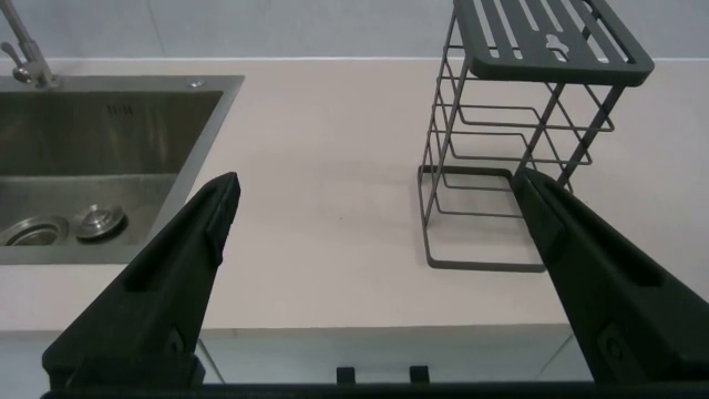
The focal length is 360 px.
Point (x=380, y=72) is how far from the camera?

Point (x=380, y=72) sits 63.6 centimeters from the camera.

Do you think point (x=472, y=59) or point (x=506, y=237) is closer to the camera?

Looking at point (x=472, y=59) and point (x=506, y=237), the camera sits closer to point (x=472, y=59).

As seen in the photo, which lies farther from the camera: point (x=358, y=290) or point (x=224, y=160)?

Measured from the camera, the farther of point (x=358, y=290) and point (x=224, y=160) is point (x=224, y=160).

